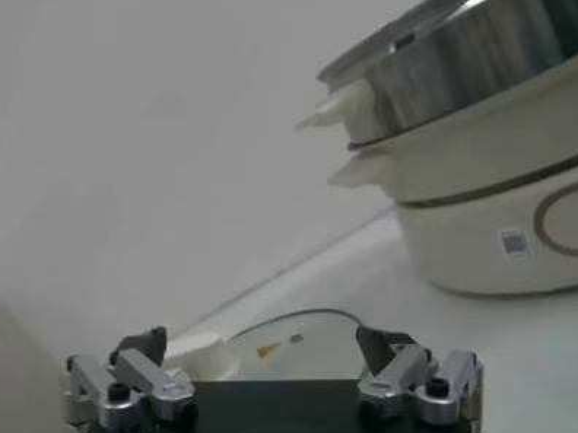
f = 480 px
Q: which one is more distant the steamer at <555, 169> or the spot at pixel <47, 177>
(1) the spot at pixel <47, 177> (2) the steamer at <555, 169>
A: (1) the spot at pixel <47, 177>
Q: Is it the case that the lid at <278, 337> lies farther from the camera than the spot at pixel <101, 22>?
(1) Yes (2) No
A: (2) No
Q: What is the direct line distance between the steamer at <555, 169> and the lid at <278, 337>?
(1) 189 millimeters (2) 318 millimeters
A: (2) 318 millimeters
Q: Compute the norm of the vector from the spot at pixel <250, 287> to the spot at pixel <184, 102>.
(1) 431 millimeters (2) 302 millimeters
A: (2) 302 millimeters
